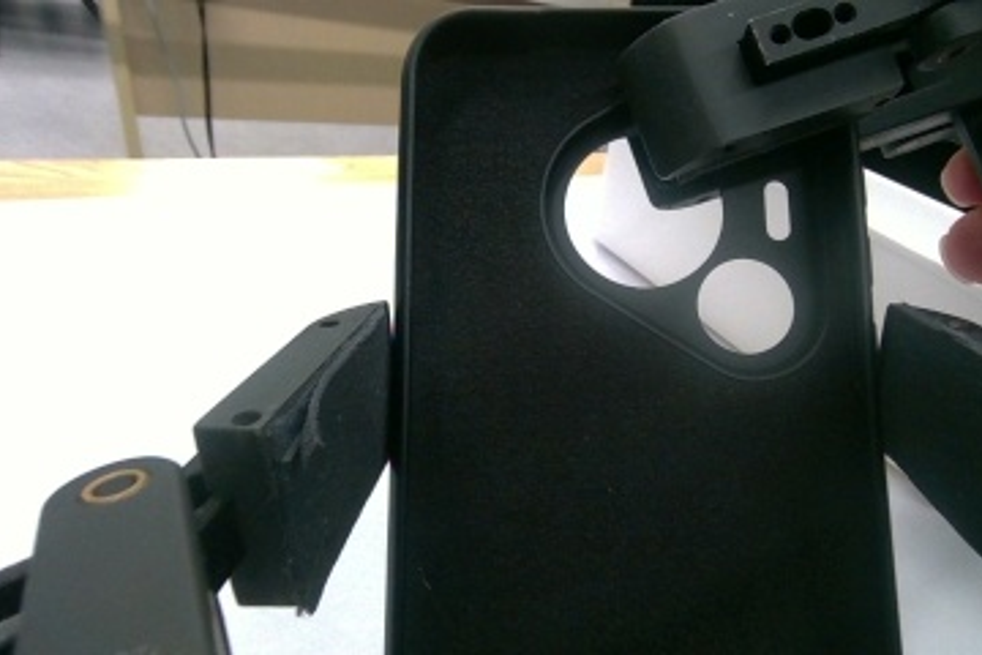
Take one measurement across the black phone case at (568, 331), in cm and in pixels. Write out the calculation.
Real span ≈ 7.1 cm
Endpoints: (396, 331), (871, 331)
Span in the image = 871 − 396 = 475 px
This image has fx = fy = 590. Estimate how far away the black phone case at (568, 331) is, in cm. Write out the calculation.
Distance = focal length × real span / span in the image = 590 × 7.1 / 475 = 8.8 cm
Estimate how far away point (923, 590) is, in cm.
21.6
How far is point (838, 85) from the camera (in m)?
0.08
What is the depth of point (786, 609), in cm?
8.1
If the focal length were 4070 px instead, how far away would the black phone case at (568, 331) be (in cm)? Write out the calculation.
Distance = focal length × real span / span in the image = 4070 × 7.1 / 475 = 60.8 cm
